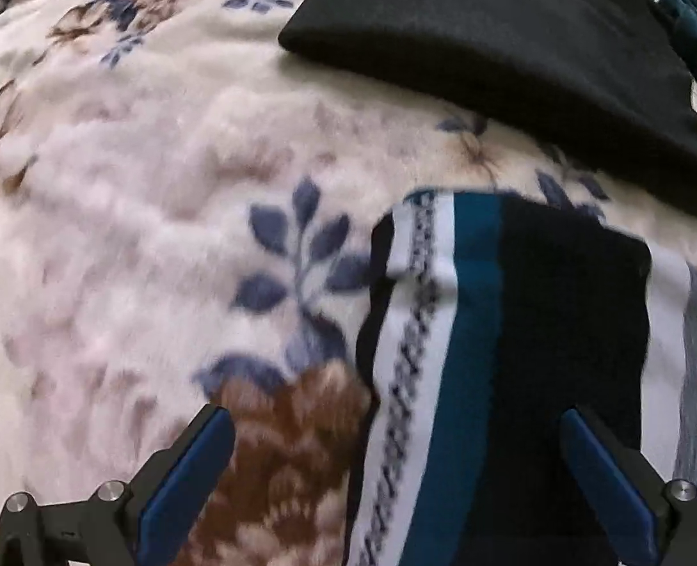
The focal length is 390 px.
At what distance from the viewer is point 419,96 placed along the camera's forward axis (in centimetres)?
21.2

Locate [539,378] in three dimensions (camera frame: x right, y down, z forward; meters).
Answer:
(0.064, 0.033, 0.118)

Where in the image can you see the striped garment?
(475, 401)

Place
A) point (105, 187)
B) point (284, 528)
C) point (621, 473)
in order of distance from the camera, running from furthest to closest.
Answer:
point (105, 187) → point (284, 528) → point (621, 473)

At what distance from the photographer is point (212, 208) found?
0.182 metres

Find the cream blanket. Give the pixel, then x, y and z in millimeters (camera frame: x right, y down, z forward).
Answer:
(93, 214), at (-134, -35, 172)

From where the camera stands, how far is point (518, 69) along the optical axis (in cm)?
17.2

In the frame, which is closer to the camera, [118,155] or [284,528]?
[284,528]

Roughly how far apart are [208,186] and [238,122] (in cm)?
4.0

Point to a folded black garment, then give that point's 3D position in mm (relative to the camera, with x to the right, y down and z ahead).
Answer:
(495, 43), at (76, -132, 175)

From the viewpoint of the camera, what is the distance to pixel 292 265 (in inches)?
7.03

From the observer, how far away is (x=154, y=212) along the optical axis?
17.6cm

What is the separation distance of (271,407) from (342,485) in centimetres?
4.5

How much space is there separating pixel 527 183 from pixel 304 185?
4.81 inches

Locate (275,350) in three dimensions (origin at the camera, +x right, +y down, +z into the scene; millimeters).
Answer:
(-32, 29, 167)

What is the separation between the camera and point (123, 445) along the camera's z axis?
143 mm

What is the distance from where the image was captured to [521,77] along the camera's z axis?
17.5cm

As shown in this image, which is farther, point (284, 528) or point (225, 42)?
point (225, 42)

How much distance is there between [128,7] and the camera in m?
0.206

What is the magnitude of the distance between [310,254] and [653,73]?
27.9cm
